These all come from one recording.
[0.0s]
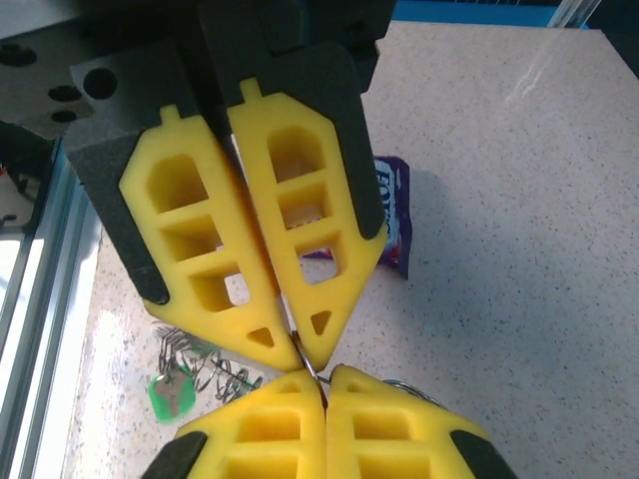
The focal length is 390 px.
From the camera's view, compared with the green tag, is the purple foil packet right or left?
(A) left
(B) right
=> (B) right
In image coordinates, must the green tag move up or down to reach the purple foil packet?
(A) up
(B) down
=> (A) up
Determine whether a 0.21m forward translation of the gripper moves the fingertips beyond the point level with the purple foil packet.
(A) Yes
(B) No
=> (B) No
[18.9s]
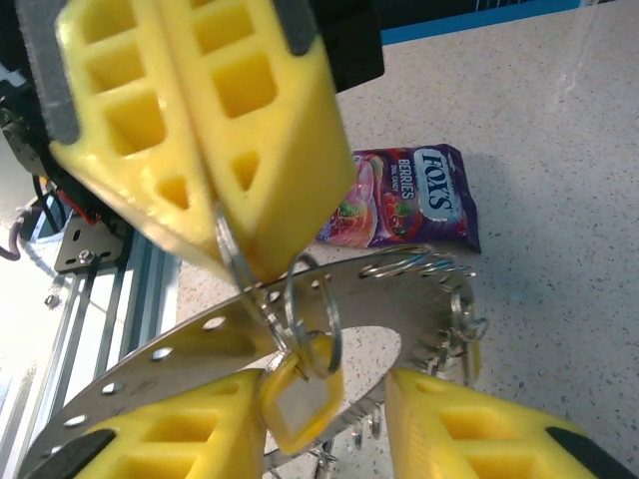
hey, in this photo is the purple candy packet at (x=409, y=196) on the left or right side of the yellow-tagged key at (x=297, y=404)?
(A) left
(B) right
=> (B) right
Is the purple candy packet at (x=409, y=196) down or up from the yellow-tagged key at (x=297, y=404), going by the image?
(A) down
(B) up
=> (B) up
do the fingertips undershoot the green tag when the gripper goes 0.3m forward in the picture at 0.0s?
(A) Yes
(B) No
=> (B) No
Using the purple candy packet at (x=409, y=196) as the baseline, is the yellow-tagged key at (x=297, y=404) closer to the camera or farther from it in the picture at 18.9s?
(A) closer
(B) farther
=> (A) closer
